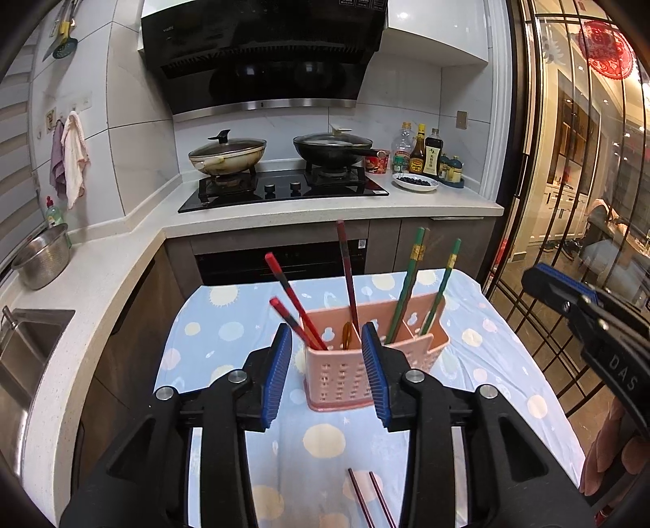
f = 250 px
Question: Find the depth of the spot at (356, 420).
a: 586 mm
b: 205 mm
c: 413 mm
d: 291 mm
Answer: d

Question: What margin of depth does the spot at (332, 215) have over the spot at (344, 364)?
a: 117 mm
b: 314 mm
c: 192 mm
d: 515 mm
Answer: d

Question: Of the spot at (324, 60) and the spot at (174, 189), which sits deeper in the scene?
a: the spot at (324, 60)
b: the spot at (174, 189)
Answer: b

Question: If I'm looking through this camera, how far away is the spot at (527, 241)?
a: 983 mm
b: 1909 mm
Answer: b

